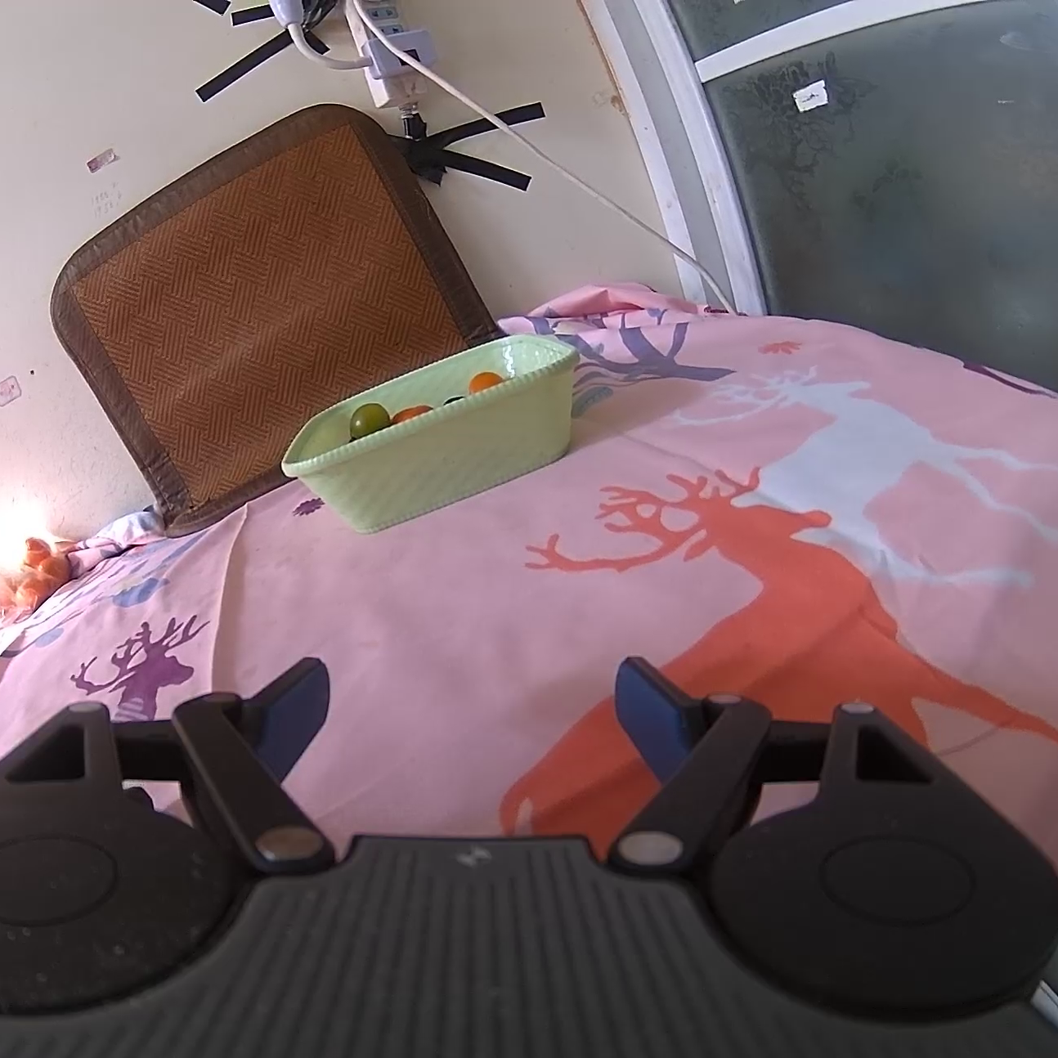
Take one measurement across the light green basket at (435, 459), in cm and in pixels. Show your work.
True span ≈ 14.7 cm
Opposite edges: (307, 486), (572, 382)
Apparent span = √((572 - 307)² + (486 - 382)²) = 285 px
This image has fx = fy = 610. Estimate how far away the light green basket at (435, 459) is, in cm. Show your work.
Depth = focal length · true span / apparent span = 610 · 14.7 / 285 = 31.5 cm
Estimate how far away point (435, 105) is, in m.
0.521
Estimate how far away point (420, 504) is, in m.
0.323
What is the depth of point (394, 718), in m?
0.196
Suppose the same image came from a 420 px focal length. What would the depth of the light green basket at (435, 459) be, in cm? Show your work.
Depth = focal length · true span / apparent span = 420 · 14.7 / 285 = 21.7 cm
